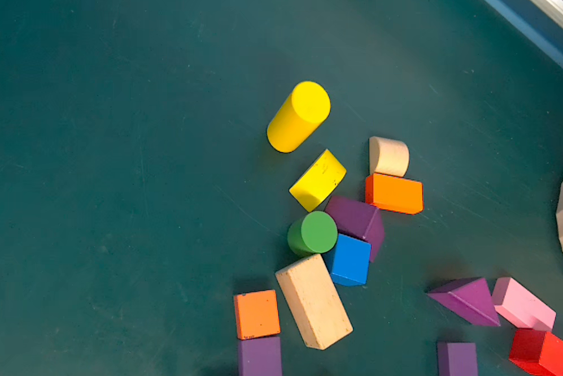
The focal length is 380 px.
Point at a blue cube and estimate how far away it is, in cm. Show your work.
Location: (349, 259)
Edges: (324, 256), (368, 264)
Span in the image = √((368 − 324)² + (264 − 256)²) = 45 px
True span ≈ 3.4 cm
Depth = focal length × true span ÷ span in the image = 380 × 3.4 ÷ 45 = 28.7 cm
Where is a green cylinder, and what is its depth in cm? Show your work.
Location: (311, 237)
Edges: (289, 246), (335, 223)
Span in the image = √((335 − 289)² + (246 − 223)²) = 51 px
True span ≈ 3.8 cm
Depth = focal length × true span ÷ span in the image = 380 × 3.8 ÷ 51 = 28.3 cm
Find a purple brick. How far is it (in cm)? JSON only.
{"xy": [258, 353], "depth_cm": 26.9}
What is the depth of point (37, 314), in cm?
24.6
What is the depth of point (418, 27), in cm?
38.8
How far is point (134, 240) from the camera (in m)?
0.272
